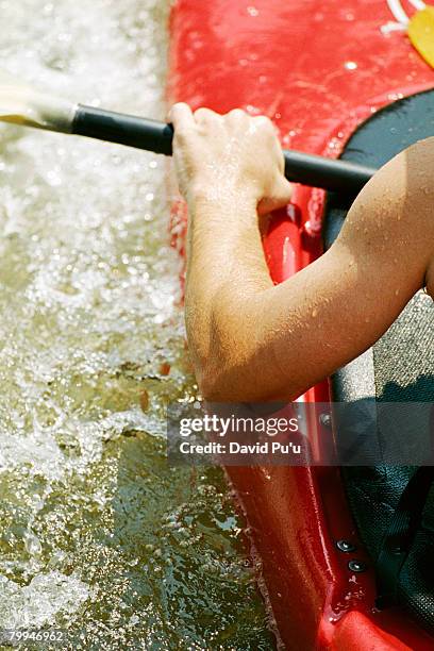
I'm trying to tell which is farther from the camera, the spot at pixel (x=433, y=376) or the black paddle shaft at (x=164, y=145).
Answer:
the black paddle shaft at (x=164, y=145)
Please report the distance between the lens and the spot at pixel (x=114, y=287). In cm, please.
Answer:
200.3 centimetres
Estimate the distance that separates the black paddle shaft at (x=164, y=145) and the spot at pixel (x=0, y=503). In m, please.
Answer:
0.447 metres
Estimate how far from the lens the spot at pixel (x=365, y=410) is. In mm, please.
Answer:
1510 millimetres
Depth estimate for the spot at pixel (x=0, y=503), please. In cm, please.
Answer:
171.1 centimetres
